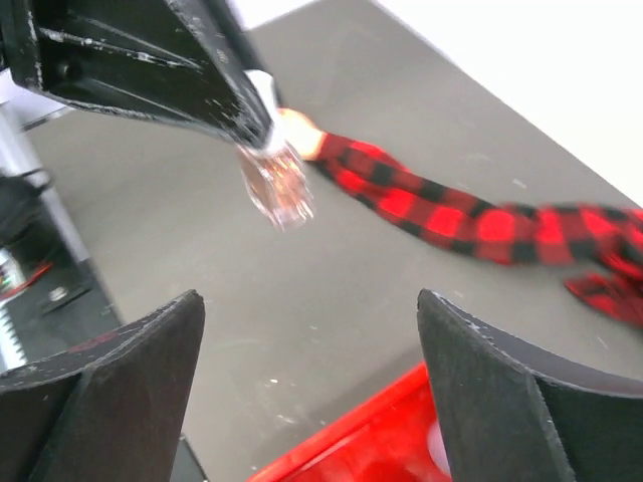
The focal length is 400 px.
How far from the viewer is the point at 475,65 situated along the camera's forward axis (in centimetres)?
72.7

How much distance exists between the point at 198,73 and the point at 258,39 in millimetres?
707

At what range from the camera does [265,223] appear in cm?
56.8

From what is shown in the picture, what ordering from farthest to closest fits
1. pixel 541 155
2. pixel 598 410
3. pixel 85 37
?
pixel 541 155
pixel 85 37
pixel 598 410

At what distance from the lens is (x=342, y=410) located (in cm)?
45.7

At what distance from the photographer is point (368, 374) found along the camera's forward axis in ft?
1.563

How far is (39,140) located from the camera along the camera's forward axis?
0.632 m

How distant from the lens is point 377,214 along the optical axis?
0.579 metres

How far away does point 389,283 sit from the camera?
530mm

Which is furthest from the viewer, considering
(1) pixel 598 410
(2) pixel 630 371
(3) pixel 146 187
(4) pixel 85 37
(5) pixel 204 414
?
(3) pixel 146 187

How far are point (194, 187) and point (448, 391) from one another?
549mm

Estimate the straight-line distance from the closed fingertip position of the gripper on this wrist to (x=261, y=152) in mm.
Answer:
62

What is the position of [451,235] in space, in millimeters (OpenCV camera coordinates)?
(176, -12, 530)

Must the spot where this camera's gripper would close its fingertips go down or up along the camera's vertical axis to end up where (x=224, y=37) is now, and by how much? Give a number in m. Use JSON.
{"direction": "up", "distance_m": 0.091}

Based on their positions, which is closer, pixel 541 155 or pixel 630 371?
pixel 630 371

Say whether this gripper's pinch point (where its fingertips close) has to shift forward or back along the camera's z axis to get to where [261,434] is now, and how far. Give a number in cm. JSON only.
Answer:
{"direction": "forward", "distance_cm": 29.5}

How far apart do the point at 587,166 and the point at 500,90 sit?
0.197m

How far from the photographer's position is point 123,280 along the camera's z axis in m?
0.524

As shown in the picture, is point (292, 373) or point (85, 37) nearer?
point (85, 37)

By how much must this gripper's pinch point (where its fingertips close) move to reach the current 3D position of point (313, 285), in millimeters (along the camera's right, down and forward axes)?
(-6, 35, 378)

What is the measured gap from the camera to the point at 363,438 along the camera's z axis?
438 millimetres

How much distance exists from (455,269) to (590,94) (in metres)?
0.352

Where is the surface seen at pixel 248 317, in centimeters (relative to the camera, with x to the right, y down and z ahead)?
(-9.3, 9.4, 50.5)

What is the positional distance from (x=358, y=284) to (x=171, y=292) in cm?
24.8

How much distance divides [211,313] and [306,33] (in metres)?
0.576

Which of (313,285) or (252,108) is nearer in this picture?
(252,108)

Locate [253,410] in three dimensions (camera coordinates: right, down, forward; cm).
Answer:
(-7.9, 19.3, 45.5)
